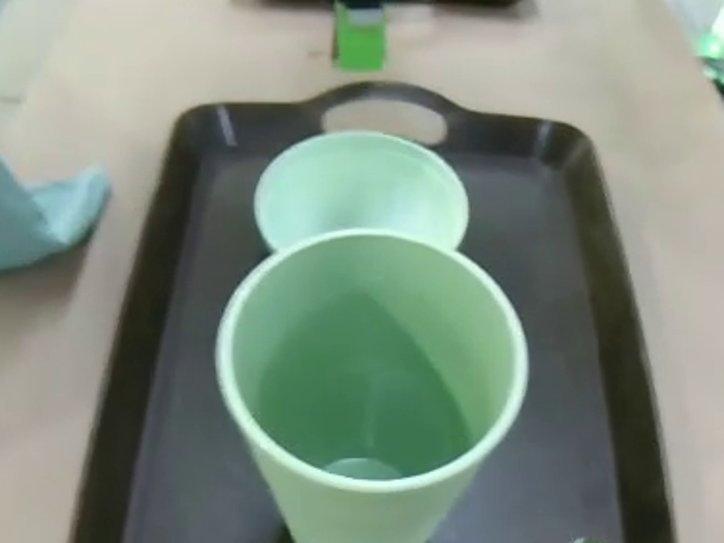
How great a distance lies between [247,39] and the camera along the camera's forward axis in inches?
22.63

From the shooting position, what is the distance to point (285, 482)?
188mm

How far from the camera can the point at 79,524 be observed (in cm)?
29.1

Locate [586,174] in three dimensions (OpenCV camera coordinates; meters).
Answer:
(0.151, -0.067, 0.455)

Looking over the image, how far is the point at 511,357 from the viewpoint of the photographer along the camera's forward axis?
0.654 feet

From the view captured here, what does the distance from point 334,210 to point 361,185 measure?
22mm

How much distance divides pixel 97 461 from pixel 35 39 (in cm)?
219.4

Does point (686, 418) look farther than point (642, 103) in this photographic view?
No

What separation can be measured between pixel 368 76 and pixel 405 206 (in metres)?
0.171

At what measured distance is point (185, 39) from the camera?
0.574 meters

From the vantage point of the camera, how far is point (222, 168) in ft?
1.547

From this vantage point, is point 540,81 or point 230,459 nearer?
point 230,459

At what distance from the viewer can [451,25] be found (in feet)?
1.961

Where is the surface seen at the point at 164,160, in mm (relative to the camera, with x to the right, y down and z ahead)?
(-126, -73, 439)

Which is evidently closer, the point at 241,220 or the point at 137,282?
the point at 137,282

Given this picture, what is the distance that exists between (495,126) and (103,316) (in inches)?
11.46

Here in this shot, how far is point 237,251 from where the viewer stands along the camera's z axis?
0.426 m

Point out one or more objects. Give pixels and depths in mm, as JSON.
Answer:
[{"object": "pale green cup", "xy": [370, 382], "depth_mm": 284}]
